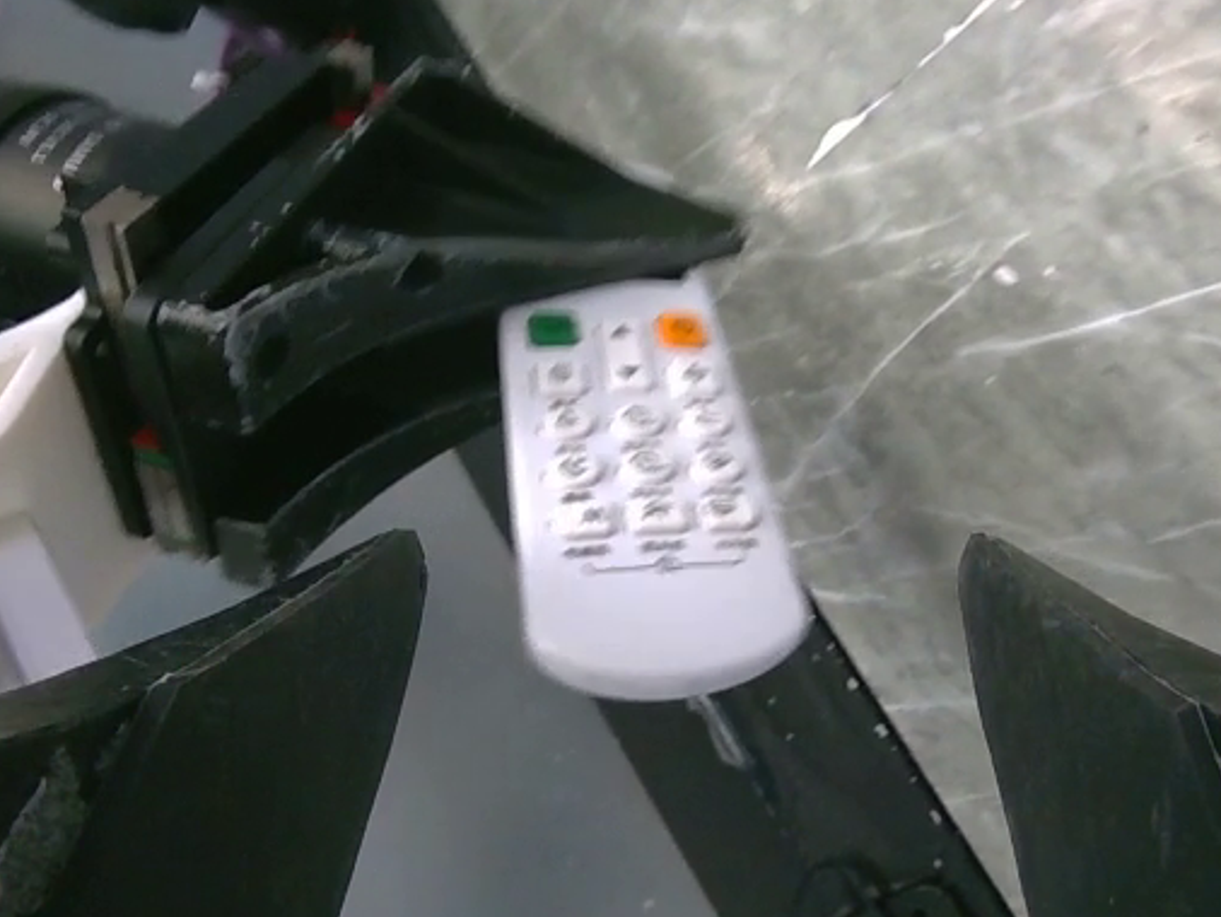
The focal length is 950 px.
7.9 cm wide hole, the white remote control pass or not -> yes
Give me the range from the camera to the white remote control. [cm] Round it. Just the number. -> 15
